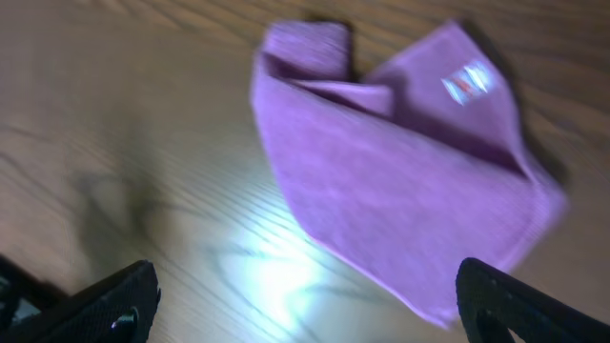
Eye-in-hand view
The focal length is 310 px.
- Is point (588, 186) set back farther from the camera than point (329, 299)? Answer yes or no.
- no
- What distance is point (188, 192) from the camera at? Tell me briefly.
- The photo places point (188, 192) at a depth of 33.7 cm.
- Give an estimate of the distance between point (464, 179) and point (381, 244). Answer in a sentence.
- Taking depth into account, point (464, 179) and point (381, 244) are 8.7 cm apart.
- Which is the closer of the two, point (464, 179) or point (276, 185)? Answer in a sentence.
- Of point (464, 179) and point (276, 185), the lower depth value goes to point (464, 179).
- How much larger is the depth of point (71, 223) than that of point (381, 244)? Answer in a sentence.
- The offset in depth of point (71, 223) relative to point (381, 244) is 12.8 cm.
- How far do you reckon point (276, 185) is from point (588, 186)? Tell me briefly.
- distance from point (276, 185) to point (588, 186) is roughly 24.6 cm
